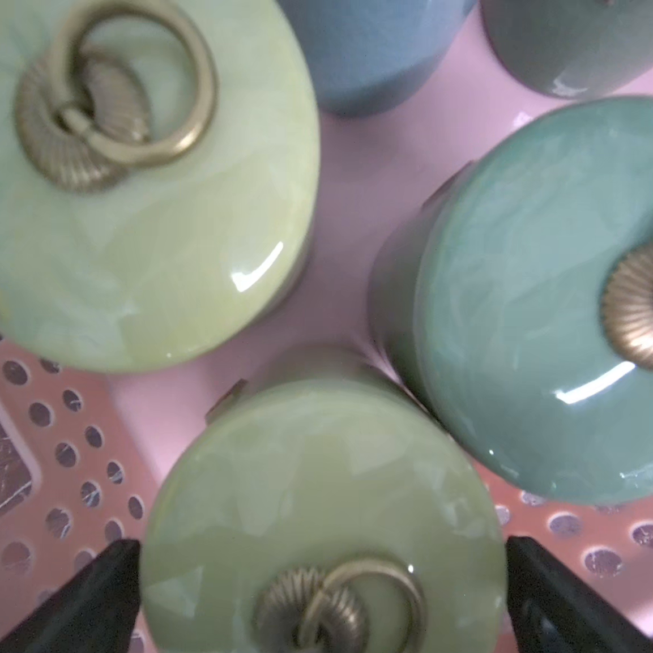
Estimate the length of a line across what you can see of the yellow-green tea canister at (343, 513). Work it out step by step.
Real size ≈ 7.0 cm
Opposite edges: (152, 513), (495, 513)
Size in the image = 495 - 152 = 343 px
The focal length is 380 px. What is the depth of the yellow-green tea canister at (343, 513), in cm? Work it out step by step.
Depth = focal length × real size / size in the image = 380 × 7.0 / 343 = 7.8 cm
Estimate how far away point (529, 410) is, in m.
0.074
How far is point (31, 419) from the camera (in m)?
0.122
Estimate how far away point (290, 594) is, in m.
0.069
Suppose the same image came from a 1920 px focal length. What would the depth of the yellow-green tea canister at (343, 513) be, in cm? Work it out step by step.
Depth = focal length × real size / size in the image = 1920 × 7.0 / 343 = 39.2 cm
